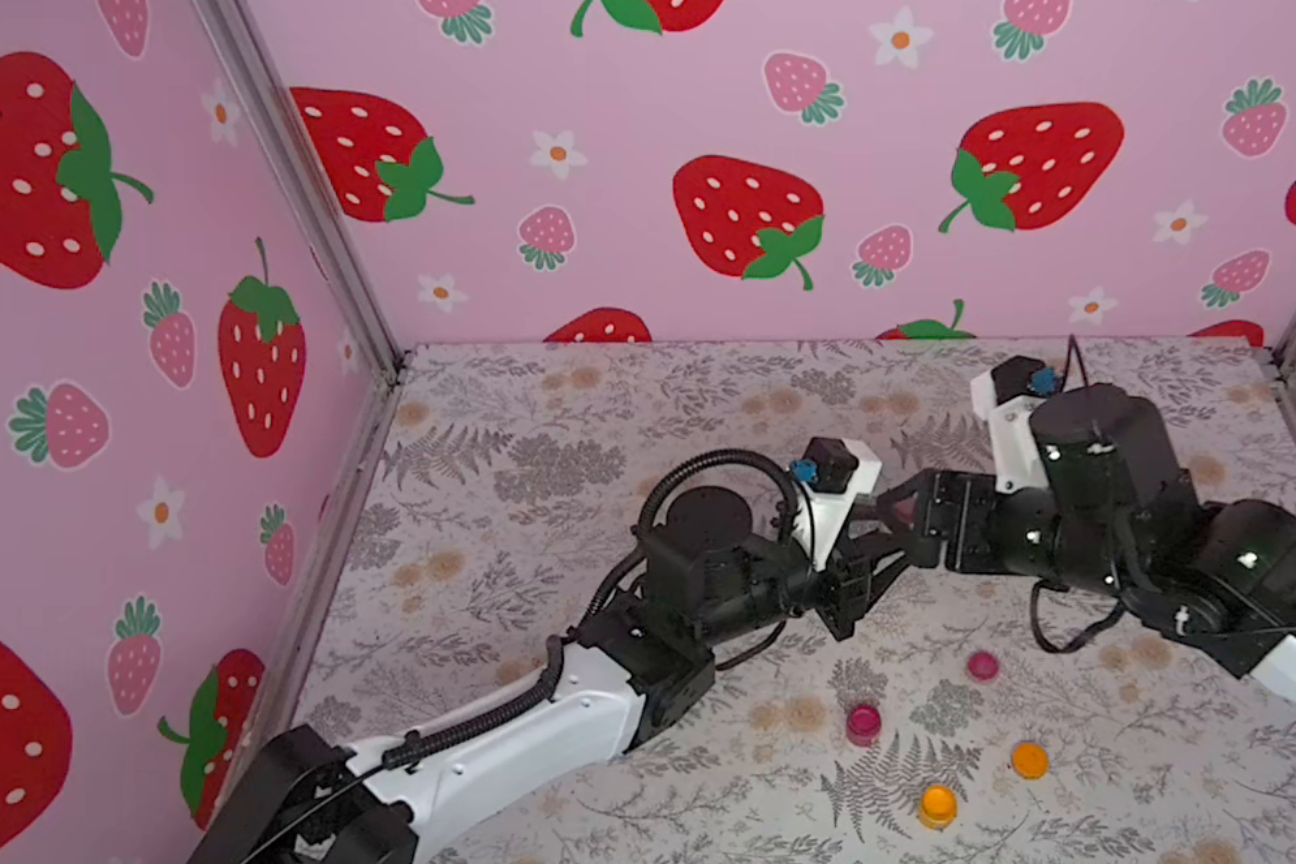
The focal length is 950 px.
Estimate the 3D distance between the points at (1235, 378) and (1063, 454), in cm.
81.9
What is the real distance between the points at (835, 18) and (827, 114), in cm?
10.2
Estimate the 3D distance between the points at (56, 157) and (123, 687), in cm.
42.4
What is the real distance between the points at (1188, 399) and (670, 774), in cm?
77.9
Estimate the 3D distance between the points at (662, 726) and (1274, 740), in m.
0.628
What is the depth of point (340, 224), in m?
1.095
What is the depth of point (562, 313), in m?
1.219
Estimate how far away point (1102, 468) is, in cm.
52.0
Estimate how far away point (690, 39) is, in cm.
95.7
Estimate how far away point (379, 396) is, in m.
1.258
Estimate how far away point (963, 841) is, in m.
0.855
